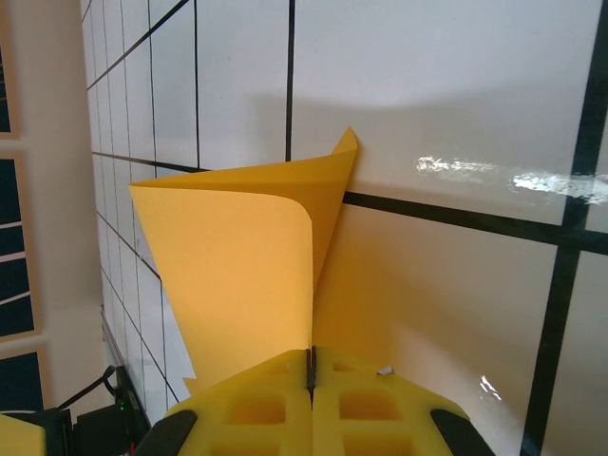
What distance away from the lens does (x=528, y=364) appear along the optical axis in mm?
80

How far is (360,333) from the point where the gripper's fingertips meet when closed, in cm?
3.5

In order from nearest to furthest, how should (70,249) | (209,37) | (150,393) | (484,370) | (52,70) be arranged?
(484,370) → (209,37) → (150,393) → (52,70) → (70,249)

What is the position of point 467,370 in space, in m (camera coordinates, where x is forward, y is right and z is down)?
(0.092, 0.041, 0.034)

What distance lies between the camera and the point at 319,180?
10.9cm

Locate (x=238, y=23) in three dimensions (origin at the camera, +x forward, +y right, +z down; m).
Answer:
(0.170, -0.030, -0.095)

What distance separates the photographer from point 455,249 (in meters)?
0.092

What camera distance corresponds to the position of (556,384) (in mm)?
76

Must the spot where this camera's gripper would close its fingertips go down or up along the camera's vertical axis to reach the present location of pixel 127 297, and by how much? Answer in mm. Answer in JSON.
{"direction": "down", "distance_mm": 50}

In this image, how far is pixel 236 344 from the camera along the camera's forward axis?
0.130m

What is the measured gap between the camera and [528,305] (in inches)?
3.11

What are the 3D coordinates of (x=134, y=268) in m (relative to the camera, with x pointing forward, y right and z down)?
(0.421, -0.191, 0.041)

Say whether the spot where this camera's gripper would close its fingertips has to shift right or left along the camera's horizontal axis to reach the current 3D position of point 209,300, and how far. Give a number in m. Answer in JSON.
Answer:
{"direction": "left", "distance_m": 0.035}

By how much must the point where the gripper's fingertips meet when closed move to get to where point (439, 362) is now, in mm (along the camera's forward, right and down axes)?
(6, 34, 0)

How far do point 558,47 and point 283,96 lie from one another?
9.6 centimetres

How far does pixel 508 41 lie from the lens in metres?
0.077

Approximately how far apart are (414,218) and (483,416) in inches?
2.03

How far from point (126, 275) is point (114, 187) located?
0.114 metres

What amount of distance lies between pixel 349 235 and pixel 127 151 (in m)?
0.348

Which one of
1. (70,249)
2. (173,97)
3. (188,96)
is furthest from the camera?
(70,249)

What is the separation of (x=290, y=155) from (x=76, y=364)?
0.781 meters

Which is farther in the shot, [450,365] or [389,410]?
[450,365]

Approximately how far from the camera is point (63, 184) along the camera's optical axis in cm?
64.2

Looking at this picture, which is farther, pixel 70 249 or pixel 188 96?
pixel 70 249

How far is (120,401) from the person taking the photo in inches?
19.31

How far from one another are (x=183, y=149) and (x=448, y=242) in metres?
0.201

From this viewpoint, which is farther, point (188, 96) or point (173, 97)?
point (173, 97)
